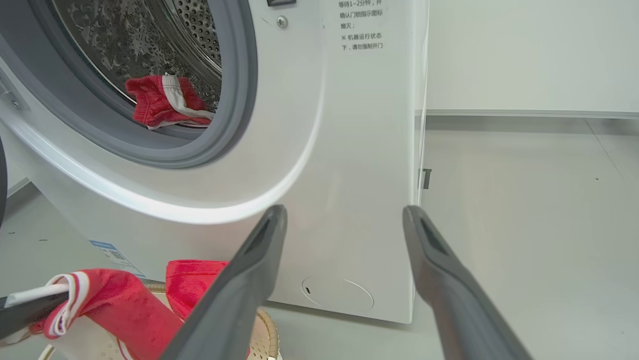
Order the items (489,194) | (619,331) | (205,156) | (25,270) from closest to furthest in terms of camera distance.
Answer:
1. (205,156)
2. (619,331)
3. (489,194)
4. (25,270)

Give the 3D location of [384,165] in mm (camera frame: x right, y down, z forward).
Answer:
(56, -12, 251)

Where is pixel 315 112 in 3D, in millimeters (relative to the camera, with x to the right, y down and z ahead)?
(-3, -56, 249)

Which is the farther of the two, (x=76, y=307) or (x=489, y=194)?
(x=489, y=194)

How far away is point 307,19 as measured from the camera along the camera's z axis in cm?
20.8

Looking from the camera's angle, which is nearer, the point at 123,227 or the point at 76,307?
the point at 76,307

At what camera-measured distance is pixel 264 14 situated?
0.217 meters

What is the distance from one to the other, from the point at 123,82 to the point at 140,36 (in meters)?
0.181

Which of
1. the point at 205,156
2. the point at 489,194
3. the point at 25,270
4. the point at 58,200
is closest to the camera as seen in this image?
the point at 205,156

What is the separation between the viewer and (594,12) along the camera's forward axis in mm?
566

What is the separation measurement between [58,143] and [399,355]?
543 mm

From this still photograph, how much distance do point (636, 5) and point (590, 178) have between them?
1.171 ft

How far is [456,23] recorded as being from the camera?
663 mm

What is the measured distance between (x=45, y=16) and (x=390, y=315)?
565mm

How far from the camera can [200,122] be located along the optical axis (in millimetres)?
406

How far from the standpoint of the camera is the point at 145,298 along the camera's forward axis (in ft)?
0.880

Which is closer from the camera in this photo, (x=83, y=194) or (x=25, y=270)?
(x=83, y=194)

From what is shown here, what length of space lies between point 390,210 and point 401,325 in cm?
25.9

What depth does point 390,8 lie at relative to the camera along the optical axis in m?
0.177

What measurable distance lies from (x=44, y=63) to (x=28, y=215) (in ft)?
2.777

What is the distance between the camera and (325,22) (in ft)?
0.632

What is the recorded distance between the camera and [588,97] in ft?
2.210

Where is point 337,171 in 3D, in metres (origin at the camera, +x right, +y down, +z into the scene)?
(0.017, -0.008, 0.269)
